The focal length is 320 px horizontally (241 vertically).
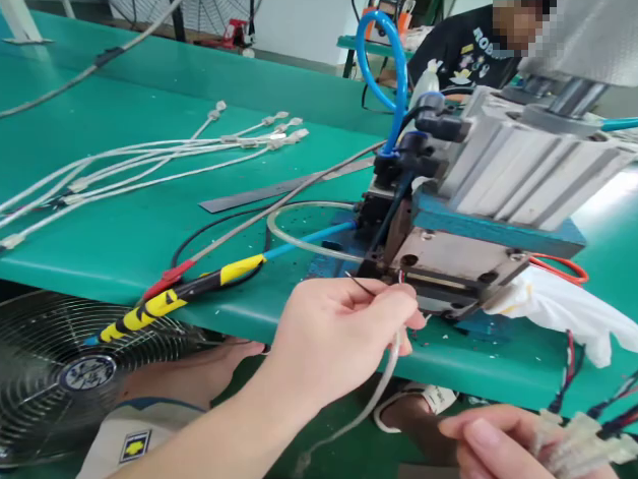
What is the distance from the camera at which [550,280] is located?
20.7cm

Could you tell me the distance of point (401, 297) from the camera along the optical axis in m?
0.179

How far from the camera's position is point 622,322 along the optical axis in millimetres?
199

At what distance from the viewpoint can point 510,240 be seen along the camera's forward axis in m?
0.144

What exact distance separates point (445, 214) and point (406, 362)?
164 millimetres

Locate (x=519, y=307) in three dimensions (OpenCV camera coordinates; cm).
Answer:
(13.7, 6.1, 20.7)

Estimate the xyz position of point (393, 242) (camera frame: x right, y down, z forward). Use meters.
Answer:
(0.045, 0.002, 0.190)

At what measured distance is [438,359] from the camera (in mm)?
238

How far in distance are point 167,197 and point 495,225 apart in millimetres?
344

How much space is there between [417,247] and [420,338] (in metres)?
0.123

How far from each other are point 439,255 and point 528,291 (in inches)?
3.03

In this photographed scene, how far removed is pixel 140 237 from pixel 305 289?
0.655 feet

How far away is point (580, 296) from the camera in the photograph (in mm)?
202

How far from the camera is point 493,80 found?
3.811ft

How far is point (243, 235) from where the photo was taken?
33.5 cm

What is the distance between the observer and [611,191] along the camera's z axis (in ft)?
2.419

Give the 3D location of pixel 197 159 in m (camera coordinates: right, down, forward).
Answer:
(-0.164, -0.147, 0.459)
